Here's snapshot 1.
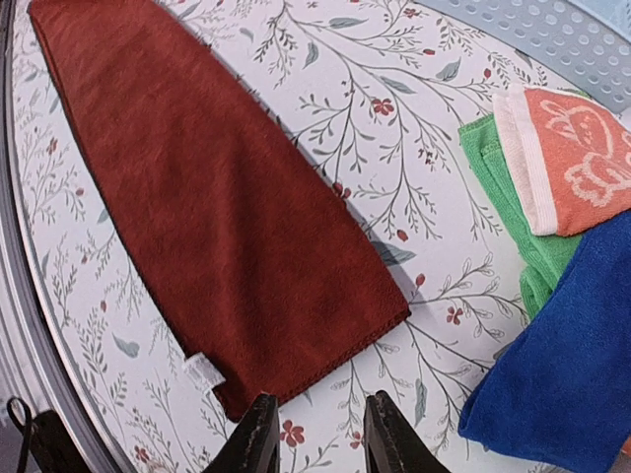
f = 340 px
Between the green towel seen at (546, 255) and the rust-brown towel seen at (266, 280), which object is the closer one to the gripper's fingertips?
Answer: rust-brown towel
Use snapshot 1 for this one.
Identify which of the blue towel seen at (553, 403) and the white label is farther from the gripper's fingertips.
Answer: blue towel
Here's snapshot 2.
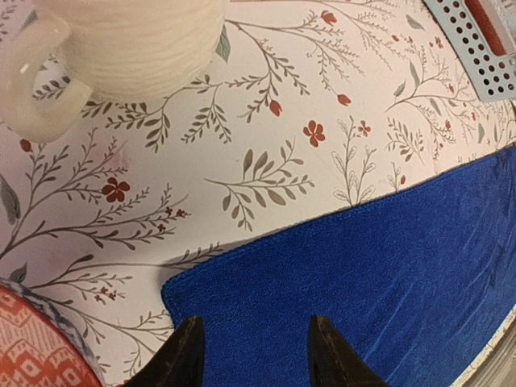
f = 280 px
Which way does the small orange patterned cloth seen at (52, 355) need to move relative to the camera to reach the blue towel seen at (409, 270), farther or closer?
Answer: farther
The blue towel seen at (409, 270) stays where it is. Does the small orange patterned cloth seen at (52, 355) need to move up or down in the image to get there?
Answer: up
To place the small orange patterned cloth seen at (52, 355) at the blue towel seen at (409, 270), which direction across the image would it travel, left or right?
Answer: right
